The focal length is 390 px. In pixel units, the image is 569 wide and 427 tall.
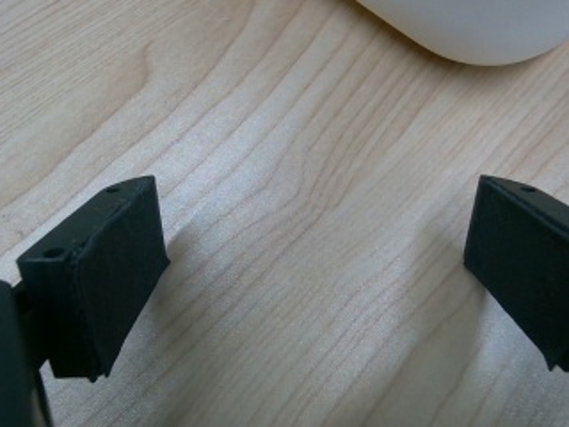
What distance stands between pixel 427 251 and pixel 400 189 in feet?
0.064

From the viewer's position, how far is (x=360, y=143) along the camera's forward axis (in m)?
0.117

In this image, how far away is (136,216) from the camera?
8.2 cm

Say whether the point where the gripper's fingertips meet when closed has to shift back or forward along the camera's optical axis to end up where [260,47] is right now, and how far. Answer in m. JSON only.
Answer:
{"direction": "forward", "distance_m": 0.025}

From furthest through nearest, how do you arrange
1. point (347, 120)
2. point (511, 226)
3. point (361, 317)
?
point (347, 120)
point (361, 317)
point (511, 226)

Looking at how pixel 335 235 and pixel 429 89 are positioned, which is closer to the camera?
pixel 335 235

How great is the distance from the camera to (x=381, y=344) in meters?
0.094

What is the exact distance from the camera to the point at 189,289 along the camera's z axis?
0.100 m

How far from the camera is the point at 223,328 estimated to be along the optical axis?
9.6cm

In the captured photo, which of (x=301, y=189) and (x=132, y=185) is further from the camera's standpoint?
(x=301, y=189)

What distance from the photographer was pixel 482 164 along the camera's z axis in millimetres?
115

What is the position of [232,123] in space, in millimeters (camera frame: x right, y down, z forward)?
(-16, -28, 120)

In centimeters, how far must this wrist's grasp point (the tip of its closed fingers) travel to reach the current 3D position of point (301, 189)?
0.5

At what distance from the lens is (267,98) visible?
12.4 centimetres

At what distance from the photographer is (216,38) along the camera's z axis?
0.439 feet

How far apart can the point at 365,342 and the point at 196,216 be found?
0.056 m

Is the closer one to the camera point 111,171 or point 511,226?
point 511,226

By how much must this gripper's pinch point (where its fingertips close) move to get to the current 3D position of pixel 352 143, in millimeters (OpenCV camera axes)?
(14, -17, 10)

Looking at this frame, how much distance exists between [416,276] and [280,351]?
0.132 feet

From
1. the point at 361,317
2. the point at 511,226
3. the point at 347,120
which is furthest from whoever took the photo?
the point at 347,120

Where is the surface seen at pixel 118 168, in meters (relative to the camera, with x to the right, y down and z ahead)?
(-0.049, -0.013, 0.114)

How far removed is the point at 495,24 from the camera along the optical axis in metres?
0.106

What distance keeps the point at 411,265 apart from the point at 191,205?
0.205 ft

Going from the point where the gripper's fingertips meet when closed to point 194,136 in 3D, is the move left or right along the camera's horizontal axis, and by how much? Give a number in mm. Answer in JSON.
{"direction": "left", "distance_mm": 35}

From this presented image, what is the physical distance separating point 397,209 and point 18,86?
0.125m

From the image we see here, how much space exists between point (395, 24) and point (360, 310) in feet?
0.302

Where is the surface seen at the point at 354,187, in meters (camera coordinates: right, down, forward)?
(0.020, -0.007, 0.111)
